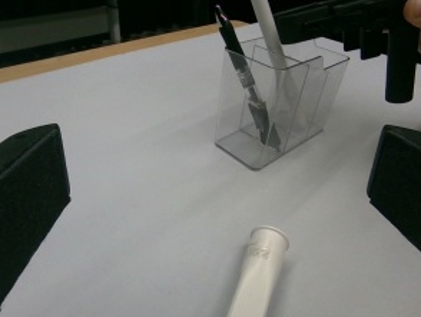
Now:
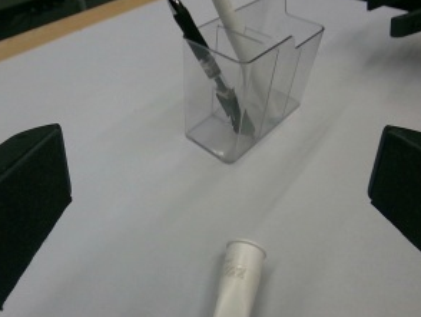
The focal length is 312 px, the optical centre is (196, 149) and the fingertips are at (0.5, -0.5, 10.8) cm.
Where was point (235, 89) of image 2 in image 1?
[266, 102]
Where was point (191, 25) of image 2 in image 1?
[233, 38]
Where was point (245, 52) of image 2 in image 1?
[280, 60]
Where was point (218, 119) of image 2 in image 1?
[246, 134]
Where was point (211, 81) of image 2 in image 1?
[244, 90]
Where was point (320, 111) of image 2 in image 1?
[342, 138]
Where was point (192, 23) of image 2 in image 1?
[235, 37]
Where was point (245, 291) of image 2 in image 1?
[269, 271]
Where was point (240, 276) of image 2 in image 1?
[264, 257]
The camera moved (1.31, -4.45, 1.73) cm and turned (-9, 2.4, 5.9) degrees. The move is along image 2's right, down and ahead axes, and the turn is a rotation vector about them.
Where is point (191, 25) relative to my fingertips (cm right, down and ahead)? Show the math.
Match in image 1: (233, 38)
Lens distortion: small
Without the rotation = (233, 38) rotated by (9, -2.4, -5.9) degrees = (207, -23)
Disparity in y = -23 - 25 = -48 px
Pixels from centre = -23 - 149 = -172 px
Depth = (focal length * move down - pixels from centre * move ahead) / disparity = (312 * (-4.45) - (-172) * 1.73) / (-48) = (-1388.4 - (-297.56)) / (-48) = -1090.84 / (-48) = 22.7 cm
Right of the camera = (x - centre x) * depth / focal length = (191 - 196) * 22.7 / 312 = -0.4 cm
Down from the camera = (y - centre y) * depth / focal length = (25 - 149) * 22.7 / 312 = -9.0 cm
From the fingertips = (right, down, depth) - fingertips = (-0.4, -9.0, 22.7) - (0.5, -0.5, 10.8) = (-0.9, -8.5, 11.9) cm
Between the fingers? no
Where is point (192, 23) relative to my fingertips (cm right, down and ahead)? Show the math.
Match in image 1: (235, 37)
Lens distortion: small
Without the rotation = (235, 37) rotated by (9, -2.4, -5.9) degrees = (209, -25)
Disparity in y = -25 - 23 = -48 px
Pixels from centre = -25 - 149 = -174 px
Depth = (focal length * move down - pixels from centre * move ahead) / disparity = (312 * (-4.45) - (-174) * 1.73) / (-48) = (-1388.4 - (-301.02)) / (-48) = -1087.38 / (-48) = 22.7 cm
Right of the camera = (x - centre x) * depth / focal length = (192 - 196) * 22.7 / 312 = -0.3 cm
Down from the camera = (y - centre y) * depth / focal length = (23 - 149) * 22.7 / 312 = -9.2 cm
From the fingertips = (right, down, depth) - fingertips = (-0.3, -9.2, 22.7) - (0.5, -0.5, 10.8) = (-0.8, -8.7, 11.9) cm
Between the fingers? no
